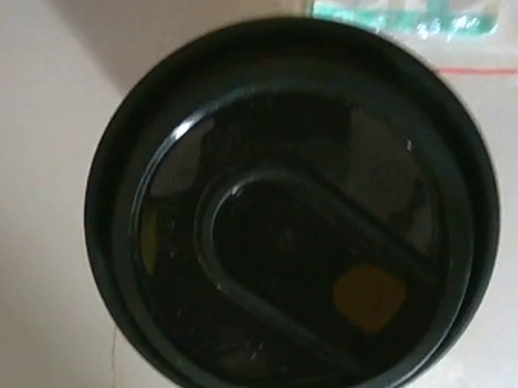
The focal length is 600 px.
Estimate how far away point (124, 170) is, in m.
0.122
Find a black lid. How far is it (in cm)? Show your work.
Position in the image: (292, 208)
Edge pixels: (86, 216), (497, 216)
Apparent size = 497 - 86 = 411 px
Physical size ≈ 8.5 cm
Depth = focal length · physical size / apparent size = 600 · 8.5 / 411 = 12.4 cm
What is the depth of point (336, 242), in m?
0.119
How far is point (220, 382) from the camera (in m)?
0.126
